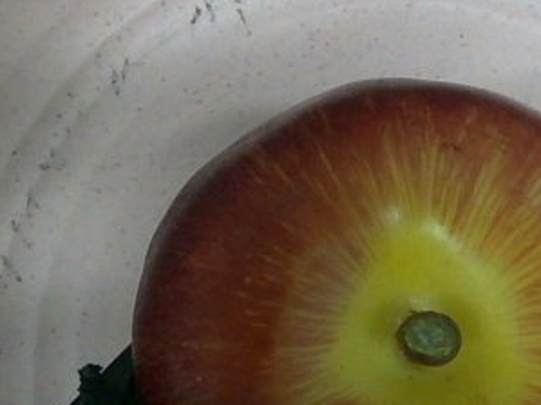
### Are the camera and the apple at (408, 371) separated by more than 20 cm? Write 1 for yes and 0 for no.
0

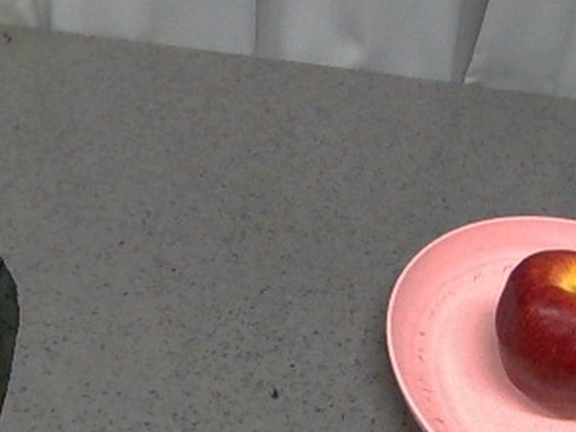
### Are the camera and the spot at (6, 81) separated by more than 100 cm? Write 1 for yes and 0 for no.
0

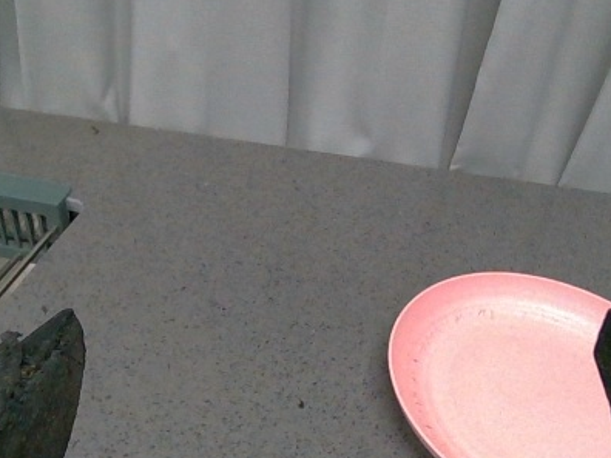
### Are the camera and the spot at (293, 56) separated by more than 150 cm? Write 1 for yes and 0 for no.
0

